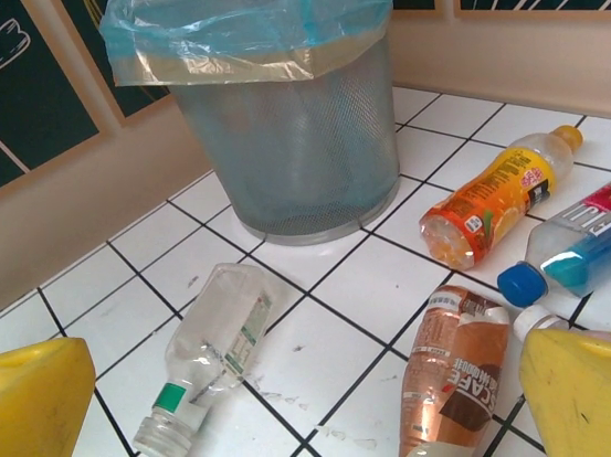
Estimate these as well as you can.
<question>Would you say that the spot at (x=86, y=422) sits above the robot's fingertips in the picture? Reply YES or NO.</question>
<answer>NO</answer>
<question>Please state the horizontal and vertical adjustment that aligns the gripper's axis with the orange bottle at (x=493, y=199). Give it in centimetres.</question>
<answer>right: 17.3, down: 10.0</answer>
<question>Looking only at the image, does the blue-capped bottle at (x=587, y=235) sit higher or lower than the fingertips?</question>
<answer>higher</answer>
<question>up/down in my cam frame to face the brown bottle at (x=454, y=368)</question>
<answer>down</answer>
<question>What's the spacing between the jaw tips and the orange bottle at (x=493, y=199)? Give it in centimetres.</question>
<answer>33.9</answer>
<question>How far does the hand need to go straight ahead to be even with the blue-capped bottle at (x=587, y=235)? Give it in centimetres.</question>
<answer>21.4</answer>
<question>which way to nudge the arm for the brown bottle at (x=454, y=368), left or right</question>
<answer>right</answer>
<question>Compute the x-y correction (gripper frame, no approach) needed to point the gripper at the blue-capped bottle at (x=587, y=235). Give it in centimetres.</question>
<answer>right: 22.1, down: 10.1</answer>
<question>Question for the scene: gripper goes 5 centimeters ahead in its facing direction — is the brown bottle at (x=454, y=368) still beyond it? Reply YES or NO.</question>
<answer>YES</answer>
